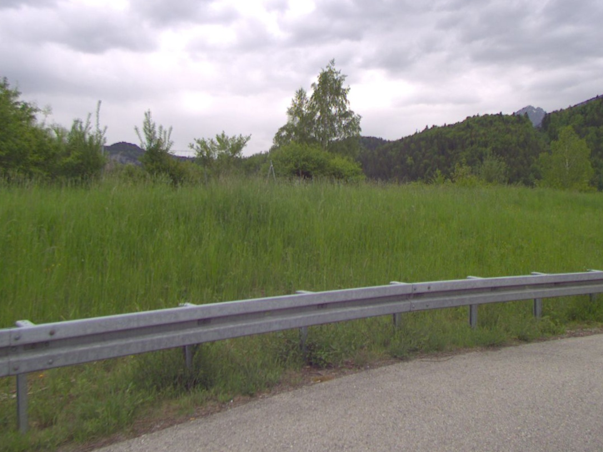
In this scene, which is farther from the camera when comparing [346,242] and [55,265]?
[346,242]

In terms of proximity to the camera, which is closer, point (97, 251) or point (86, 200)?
point (97, 251)

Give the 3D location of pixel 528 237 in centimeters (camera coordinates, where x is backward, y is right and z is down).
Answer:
(-1329, 536, 27)

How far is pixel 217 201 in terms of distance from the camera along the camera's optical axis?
387 inches

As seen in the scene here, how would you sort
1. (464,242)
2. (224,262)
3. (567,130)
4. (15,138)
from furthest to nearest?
(567,130) > (15,138) > (464,242) > (224,262)

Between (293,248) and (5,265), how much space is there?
433cm

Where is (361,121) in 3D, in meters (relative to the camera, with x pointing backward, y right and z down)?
(-44.07, 4.77, -8.01)

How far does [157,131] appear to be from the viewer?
52.9 feet

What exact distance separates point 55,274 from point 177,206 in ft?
11.1

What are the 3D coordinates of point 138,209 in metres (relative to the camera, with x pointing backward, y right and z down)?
(-8.34, -2.49, -0.25)

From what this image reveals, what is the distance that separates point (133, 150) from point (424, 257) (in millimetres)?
9591

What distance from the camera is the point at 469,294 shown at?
6613 millimetres

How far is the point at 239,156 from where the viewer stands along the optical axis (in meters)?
18.9

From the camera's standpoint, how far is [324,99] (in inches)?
1693

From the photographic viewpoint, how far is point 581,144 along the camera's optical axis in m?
58.6

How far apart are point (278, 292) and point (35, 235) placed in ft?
10.7

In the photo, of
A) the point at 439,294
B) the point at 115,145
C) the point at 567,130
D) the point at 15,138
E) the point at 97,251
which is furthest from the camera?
the point at 567,130

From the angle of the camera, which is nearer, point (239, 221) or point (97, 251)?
point (97, 251)

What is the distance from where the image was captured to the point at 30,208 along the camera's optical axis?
7.23m

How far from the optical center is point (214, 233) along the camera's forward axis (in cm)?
863

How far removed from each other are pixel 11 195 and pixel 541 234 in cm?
1109

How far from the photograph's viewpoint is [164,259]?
24.4ft

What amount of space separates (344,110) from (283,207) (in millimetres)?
34984
